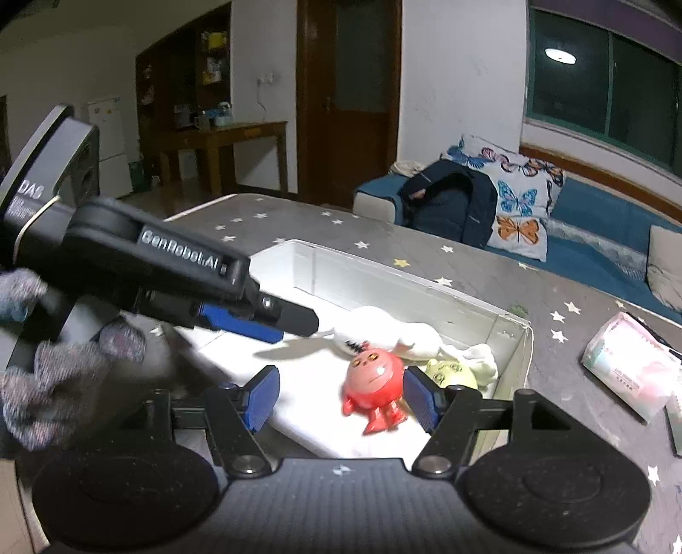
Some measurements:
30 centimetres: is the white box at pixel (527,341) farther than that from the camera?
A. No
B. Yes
A. No
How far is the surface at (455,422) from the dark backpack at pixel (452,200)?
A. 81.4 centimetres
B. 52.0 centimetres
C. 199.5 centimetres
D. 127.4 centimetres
D. 127.4 centimetres
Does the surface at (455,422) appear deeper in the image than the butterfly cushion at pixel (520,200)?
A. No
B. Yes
A. No
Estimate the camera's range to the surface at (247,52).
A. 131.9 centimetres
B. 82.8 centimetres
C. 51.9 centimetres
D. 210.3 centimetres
D. 210.3 centimetres
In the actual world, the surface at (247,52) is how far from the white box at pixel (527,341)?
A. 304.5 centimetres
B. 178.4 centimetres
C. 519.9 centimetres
A. 304.5 centimetres
